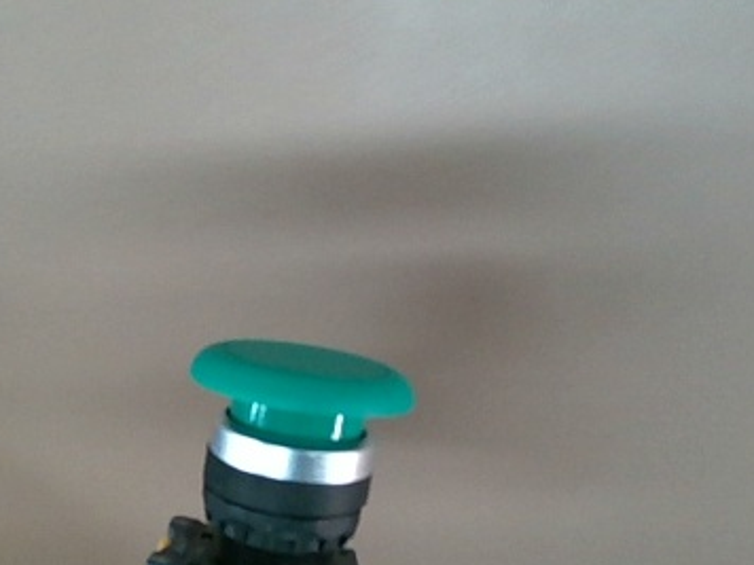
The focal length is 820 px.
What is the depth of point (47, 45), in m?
0.336
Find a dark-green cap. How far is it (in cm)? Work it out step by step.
Location: (301, 396)
Edge pixels: (191, 376), (404, 414)
Apparent size = sqrt((404 - 191)**2 + (414 - 376)**2) = 216 px
Physical size ~ 3.8 cm
Depth = focal length * physical size / apparent size = 820 * 3.8 / 216 = 14.4 cm
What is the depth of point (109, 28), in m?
0.330
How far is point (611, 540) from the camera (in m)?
0.371
